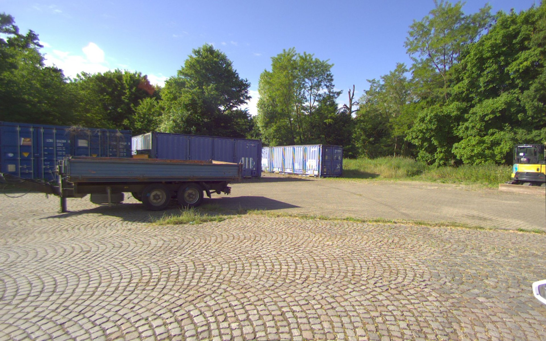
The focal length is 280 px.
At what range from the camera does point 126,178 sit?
7.36m

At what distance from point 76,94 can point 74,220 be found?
35.6 m

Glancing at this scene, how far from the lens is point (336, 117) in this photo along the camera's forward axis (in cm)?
3909

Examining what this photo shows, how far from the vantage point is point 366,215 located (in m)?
7.68

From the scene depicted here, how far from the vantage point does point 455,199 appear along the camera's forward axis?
11.3 metres

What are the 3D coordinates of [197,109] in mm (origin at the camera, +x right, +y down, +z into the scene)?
(-8247, -6492, 29875)

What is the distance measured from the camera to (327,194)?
11.7 m

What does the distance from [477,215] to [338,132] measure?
31372 mm

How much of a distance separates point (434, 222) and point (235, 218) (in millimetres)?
5060

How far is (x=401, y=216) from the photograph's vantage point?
7606 millimetres

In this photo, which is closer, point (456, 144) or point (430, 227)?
point (430, 227)

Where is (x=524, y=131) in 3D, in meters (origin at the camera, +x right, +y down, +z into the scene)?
(20.65, -3.30, 23.19)

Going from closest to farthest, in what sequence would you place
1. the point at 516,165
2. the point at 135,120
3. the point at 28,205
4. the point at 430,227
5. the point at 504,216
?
the point at 430,227
the point at 28,205
the point at 504,216
the point at 516,165
the point at 135,120

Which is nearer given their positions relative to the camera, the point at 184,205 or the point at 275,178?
the point at 184,205

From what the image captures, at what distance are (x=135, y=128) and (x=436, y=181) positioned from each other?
3209cm

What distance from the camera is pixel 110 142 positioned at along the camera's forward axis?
13.7 m

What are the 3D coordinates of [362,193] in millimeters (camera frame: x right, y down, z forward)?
(3805, 882, 12229)

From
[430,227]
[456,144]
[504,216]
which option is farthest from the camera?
[456,144]

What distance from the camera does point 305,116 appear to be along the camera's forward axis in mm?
37962

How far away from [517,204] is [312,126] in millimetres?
32106

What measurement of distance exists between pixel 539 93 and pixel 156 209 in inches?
1159

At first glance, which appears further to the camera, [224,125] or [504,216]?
[224,125]

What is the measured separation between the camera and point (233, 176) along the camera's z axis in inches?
360
